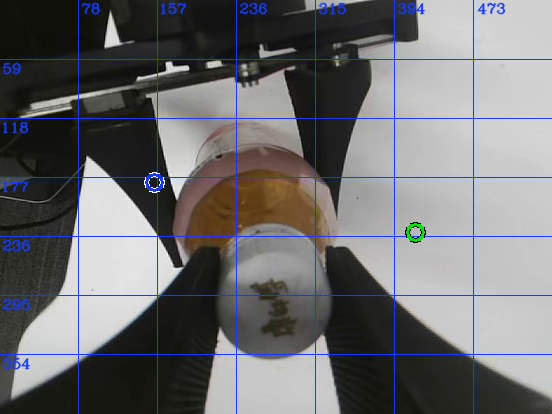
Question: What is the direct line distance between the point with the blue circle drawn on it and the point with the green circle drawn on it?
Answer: about 9.5 inches

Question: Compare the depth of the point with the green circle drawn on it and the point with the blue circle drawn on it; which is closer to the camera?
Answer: the point with the blue circle drawn on it

